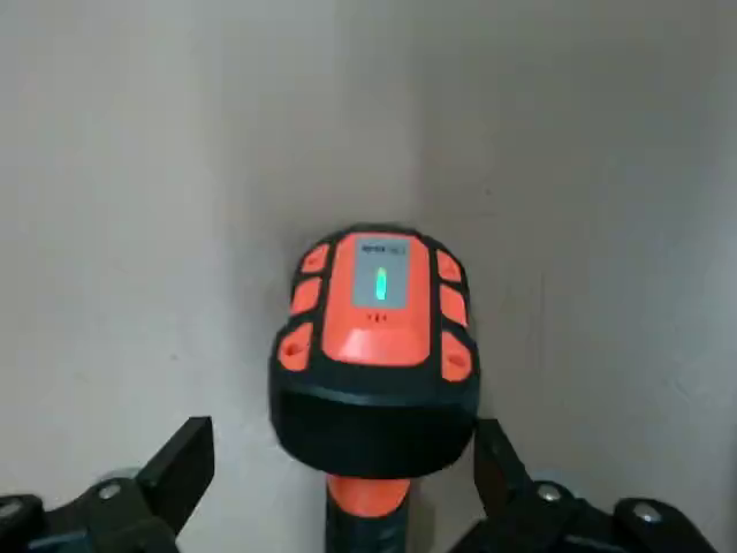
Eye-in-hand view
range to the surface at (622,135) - 19.8 cm
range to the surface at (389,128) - 20.0 cm
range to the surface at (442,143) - 20.0 cm
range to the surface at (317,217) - 20.7 cm
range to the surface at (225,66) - 19.6 cm
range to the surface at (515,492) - 10.6 cm
